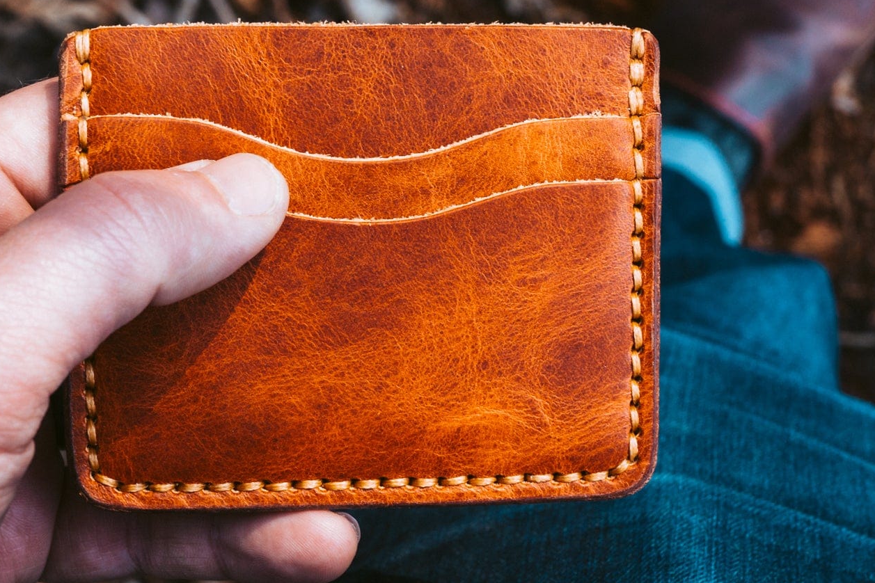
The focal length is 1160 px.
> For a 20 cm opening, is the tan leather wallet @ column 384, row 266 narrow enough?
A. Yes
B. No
A.
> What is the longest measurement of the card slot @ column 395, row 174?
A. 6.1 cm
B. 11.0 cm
B.
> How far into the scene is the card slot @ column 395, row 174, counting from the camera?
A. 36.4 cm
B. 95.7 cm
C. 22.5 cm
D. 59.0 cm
C.
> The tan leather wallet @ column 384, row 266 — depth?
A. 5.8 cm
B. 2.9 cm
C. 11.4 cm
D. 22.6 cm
D.
